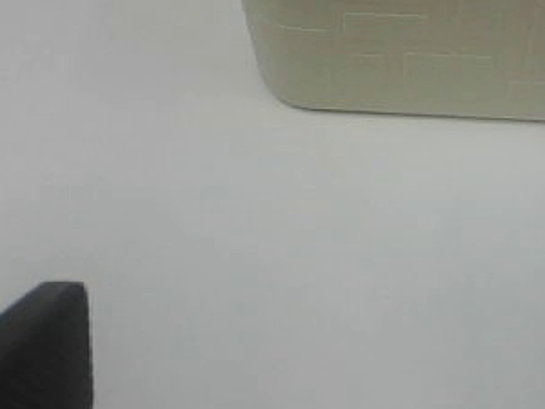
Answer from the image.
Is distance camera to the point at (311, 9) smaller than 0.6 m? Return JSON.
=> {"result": true}
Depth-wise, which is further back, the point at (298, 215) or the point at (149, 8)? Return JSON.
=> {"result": "point at (149, 8)"}
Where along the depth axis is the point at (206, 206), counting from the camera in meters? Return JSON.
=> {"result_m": 0.407}
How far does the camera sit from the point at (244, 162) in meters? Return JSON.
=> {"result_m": 0.419}
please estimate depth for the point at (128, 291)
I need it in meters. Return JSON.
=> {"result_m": 0.387}
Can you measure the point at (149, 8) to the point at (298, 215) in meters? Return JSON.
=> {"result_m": 0.154}
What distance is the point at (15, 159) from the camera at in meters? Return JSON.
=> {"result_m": 0.430}
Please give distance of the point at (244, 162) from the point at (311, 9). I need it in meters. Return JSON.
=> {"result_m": 0.084}
